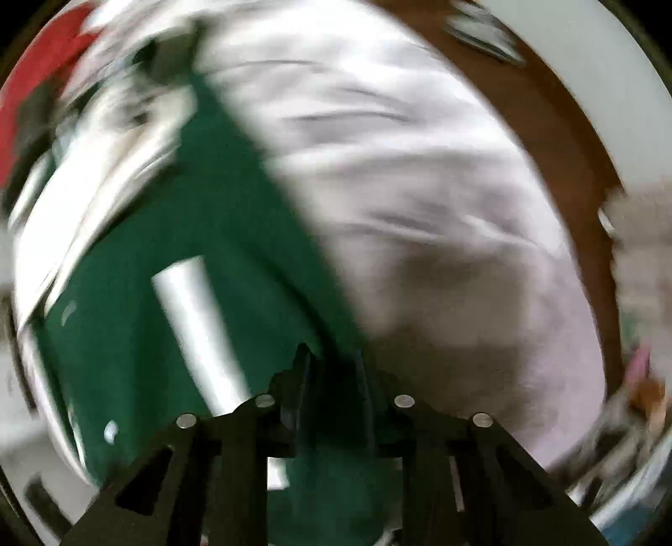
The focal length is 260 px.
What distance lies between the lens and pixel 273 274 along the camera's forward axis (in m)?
0.130

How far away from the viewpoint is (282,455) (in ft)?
0.206

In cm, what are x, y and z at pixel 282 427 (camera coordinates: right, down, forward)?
(-1.7, 4.4, 6.8)

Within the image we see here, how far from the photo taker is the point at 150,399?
12.5 cm

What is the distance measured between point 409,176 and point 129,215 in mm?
199

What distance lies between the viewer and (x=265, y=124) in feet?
0.514

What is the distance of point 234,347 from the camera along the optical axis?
0.128 meters

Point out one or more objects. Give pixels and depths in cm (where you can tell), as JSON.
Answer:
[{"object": "pale blanket", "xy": [420, 177], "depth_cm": 14.2}, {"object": "red cloth", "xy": [34, 80]}]

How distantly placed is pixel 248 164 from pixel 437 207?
0.387 ft

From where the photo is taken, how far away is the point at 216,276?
133 millimetres

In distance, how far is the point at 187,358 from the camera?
129 millimetres

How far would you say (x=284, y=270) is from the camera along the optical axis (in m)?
0.131

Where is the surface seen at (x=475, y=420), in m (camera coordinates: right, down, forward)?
(0.043, 0.043, 0.063)

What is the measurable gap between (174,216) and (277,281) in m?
0.087

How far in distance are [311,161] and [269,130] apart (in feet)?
0.149
